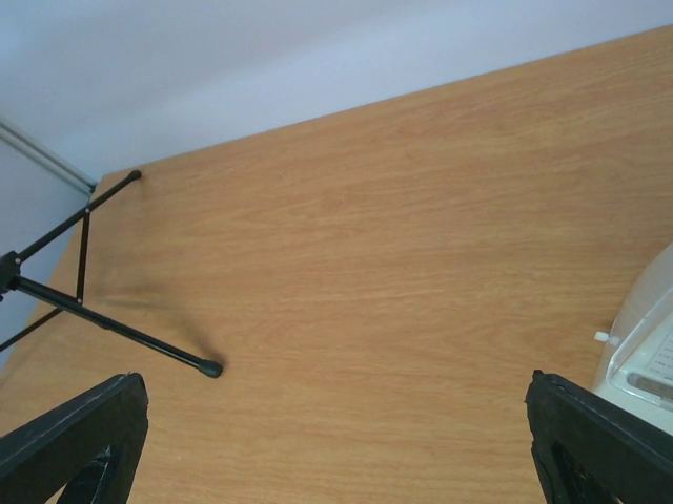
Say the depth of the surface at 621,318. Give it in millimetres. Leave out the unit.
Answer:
306
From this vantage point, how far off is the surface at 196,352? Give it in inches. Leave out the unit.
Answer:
20.5
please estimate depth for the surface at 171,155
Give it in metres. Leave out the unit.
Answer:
0.799
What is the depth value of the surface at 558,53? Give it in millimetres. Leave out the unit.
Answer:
504
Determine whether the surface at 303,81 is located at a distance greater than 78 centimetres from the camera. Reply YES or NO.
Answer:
NO
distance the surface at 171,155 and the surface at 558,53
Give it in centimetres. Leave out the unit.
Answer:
66.3
